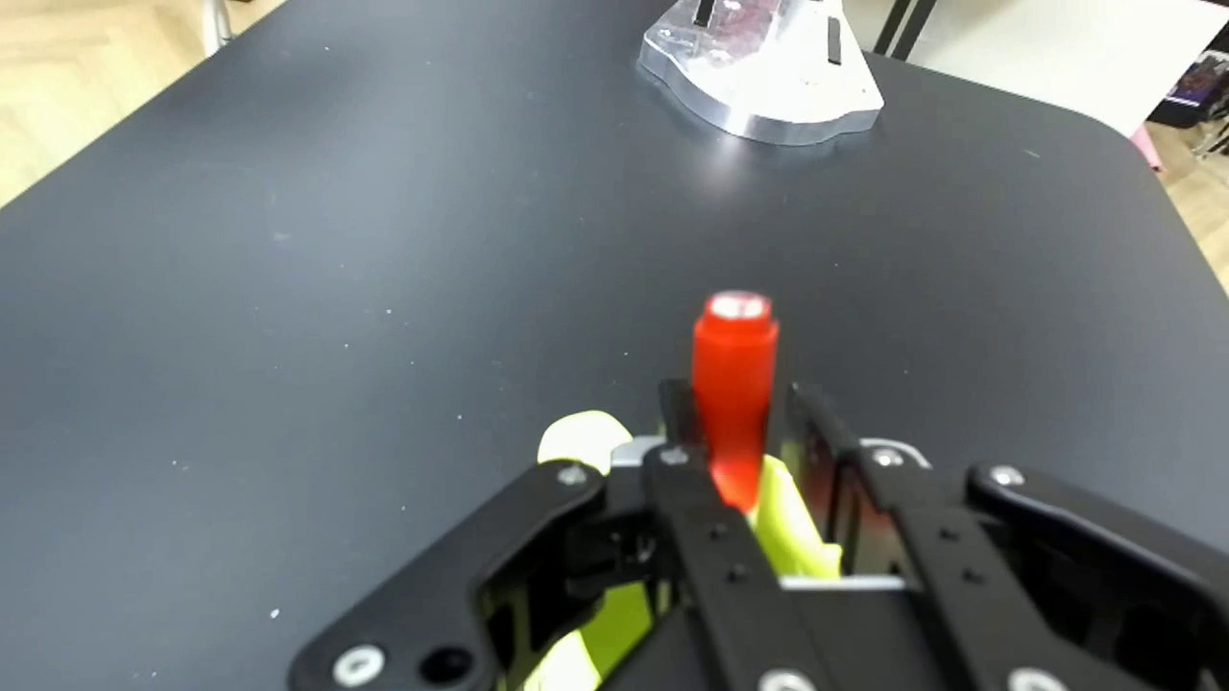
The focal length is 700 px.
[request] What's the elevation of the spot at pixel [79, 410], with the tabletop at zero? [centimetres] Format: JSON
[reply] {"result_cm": 0.0}
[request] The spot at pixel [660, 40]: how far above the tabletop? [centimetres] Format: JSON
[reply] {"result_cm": 2.0}
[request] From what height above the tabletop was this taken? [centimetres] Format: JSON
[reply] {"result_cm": 25.4}
